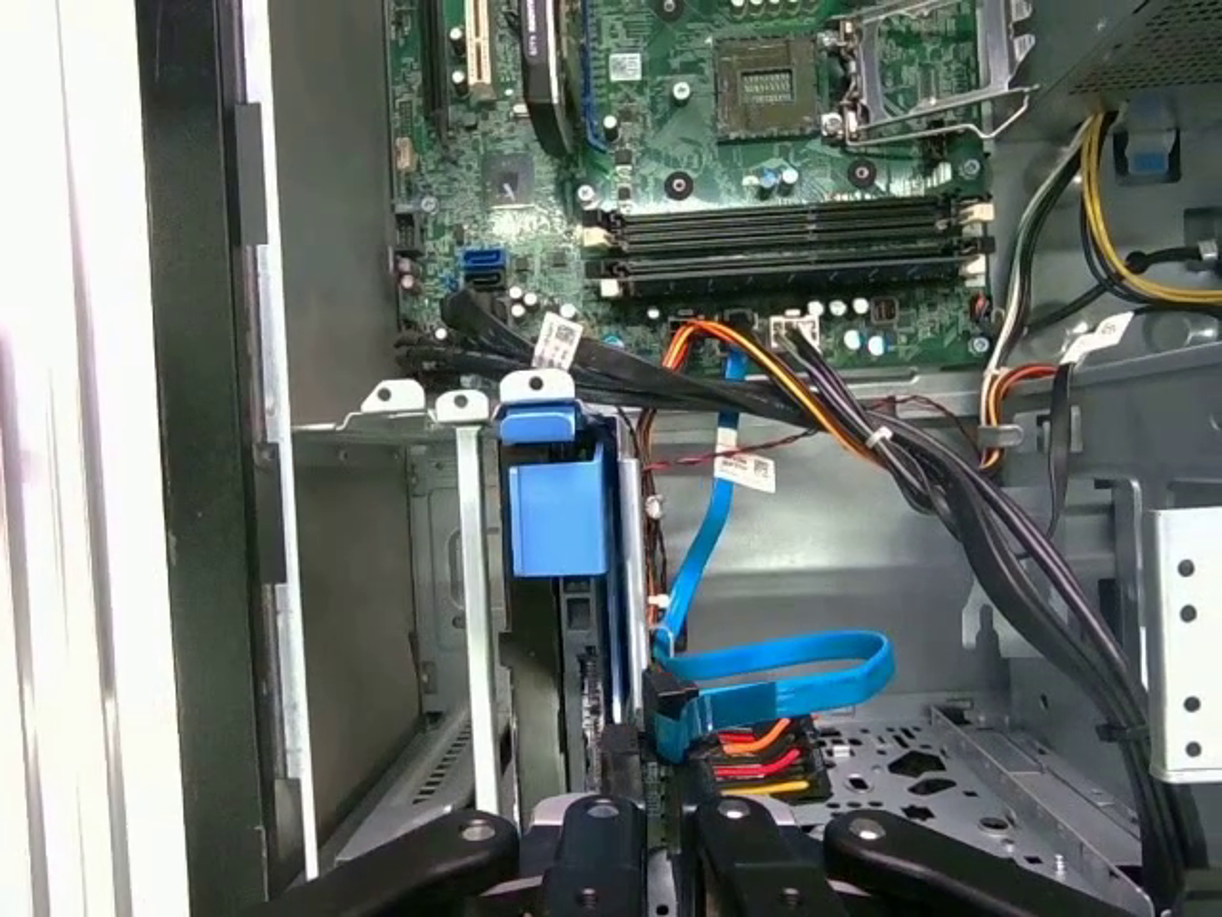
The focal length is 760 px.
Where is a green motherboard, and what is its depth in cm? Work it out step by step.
Position in the image: (707, 153)
Edge pixels: (394, 184), (988, 184)
Size in the image = 988 - 394 = 594 px
True size: about 24.9 cm
Distance = focal length * true size / size in the image = 760 * 24.9 / 594 = 31.9 cm
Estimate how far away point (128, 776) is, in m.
0.353
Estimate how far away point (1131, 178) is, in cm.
31.6
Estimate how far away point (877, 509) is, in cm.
33.2
